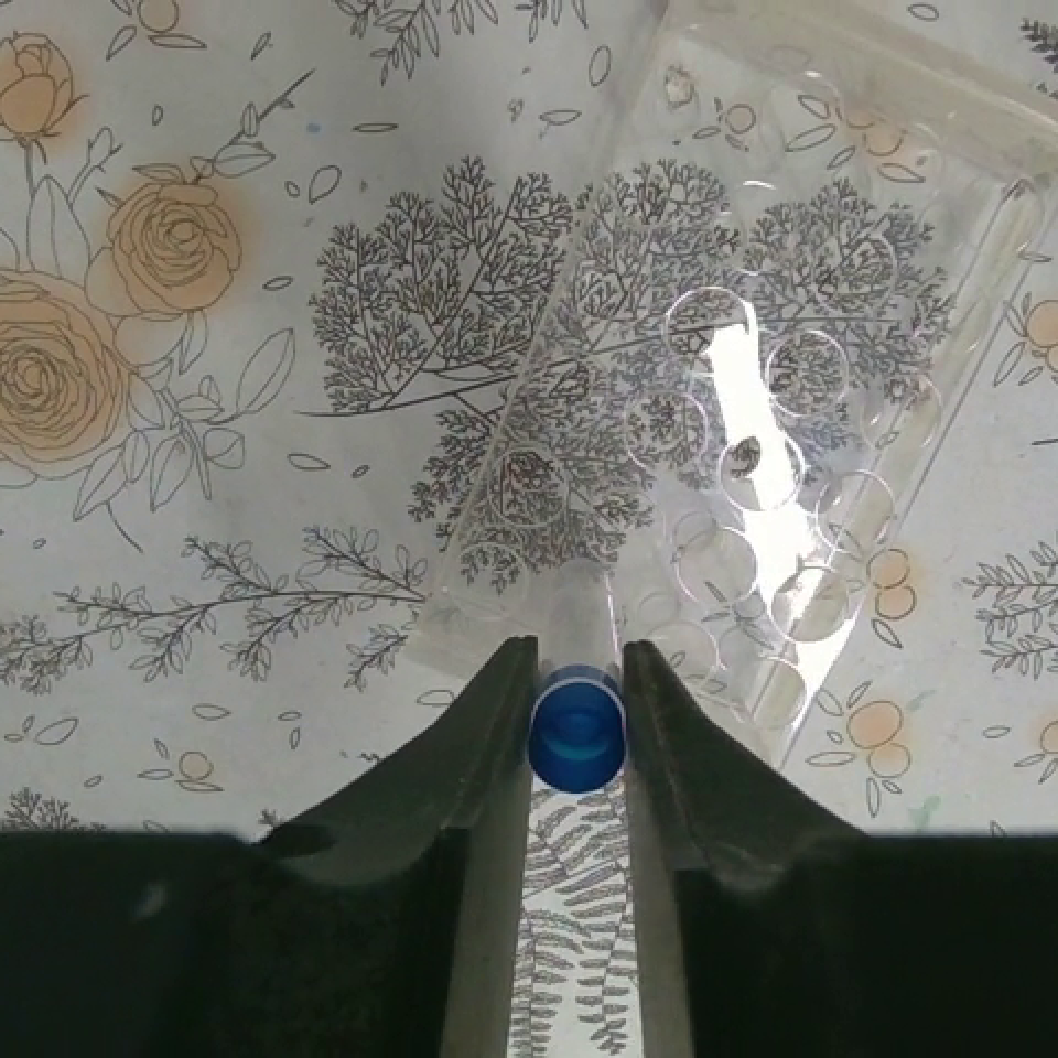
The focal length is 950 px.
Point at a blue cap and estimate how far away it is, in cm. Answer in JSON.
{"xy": [574, 748], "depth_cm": 12.3}
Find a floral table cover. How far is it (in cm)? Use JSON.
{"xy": [62, 230], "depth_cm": 19.2}
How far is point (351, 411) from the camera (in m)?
0.20
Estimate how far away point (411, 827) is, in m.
0.08
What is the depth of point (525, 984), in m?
0.23
